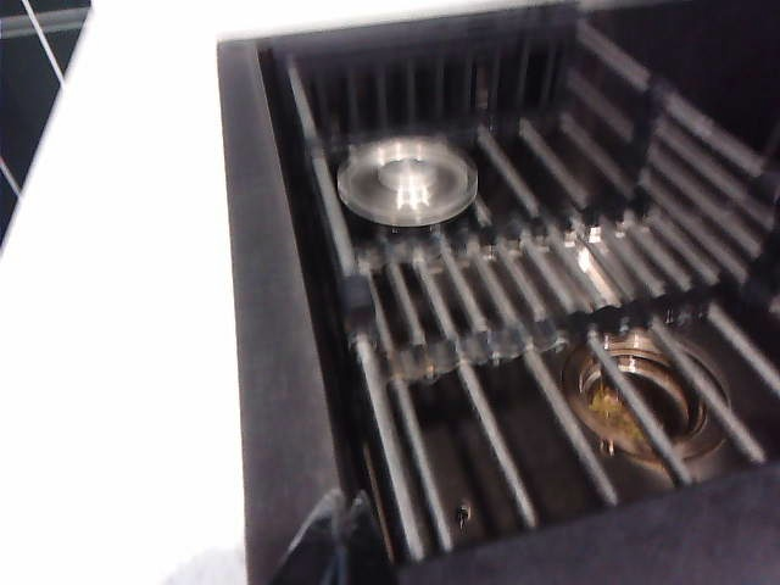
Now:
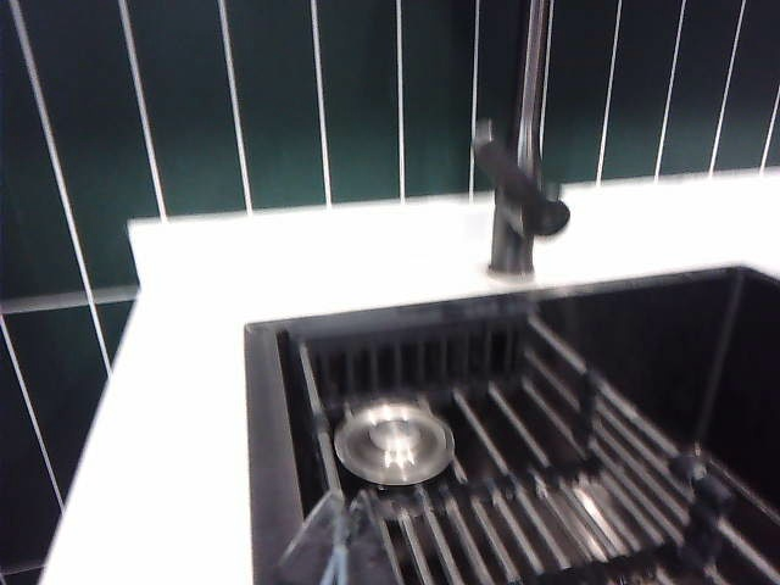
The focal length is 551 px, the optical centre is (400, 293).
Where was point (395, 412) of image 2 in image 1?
[407, 150]
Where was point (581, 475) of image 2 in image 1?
[626, 215]
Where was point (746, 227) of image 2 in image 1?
out of view
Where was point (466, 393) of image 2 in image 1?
[492, 133]
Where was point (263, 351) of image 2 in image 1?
[242, 70]
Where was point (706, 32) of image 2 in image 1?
out of view
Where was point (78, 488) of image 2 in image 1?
[23, 215]
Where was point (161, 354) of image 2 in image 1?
[118, 76]
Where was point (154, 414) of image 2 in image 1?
[111, 139]
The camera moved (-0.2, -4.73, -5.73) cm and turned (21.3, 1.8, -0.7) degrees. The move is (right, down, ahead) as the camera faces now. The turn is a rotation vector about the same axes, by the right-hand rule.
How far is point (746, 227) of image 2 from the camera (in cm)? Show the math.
Same point in image 1: out of view, so can't triangulate
Depth ≈ 68.9 cm
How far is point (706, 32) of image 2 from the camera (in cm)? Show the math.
Same point in image 1: out of view, so can't triangulate
Depth ≈ 59.8 cm
